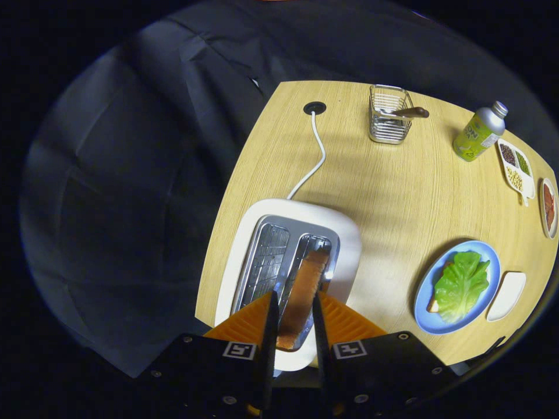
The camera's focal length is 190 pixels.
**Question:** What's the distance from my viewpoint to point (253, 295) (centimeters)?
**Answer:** Around 19.6 centimeters.

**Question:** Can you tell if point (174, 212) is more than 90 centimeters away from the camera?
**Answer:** No.

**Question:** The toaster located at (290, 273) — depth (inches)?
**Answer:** Around 7.0 inches.

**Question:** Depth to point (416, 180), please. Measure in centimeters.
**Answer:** Around 28.6 centimeters.

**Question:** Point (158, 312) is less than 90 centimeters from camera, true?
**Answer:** Yes.

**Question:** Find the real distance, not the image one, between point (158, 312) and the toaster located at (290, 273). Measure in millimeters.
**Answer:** Around 637 millimeters.

